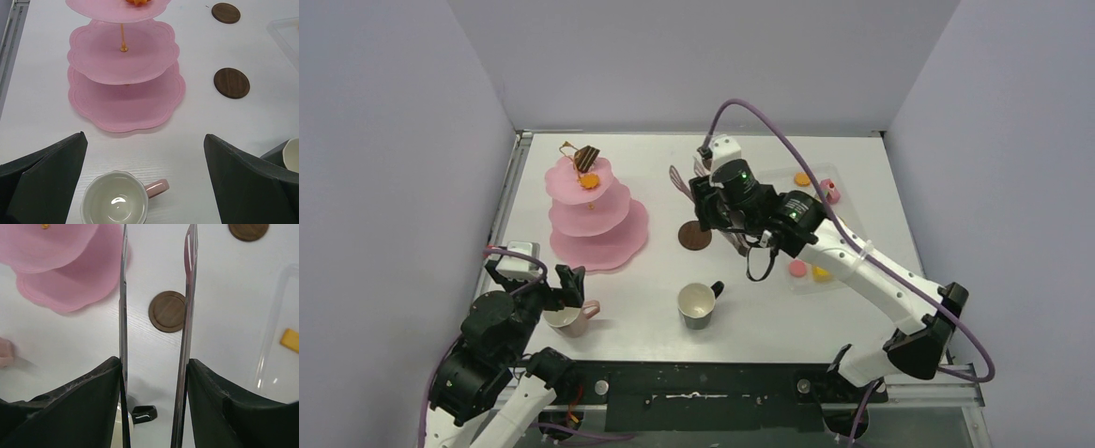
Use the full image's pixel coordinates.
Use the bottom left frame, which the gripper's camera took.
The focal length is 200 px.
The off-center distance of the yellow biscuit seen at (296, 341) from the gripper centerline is 28.3 centimetres to the right.
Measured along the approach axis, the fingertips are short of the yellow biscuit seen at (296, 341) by 16.7 centimetres.
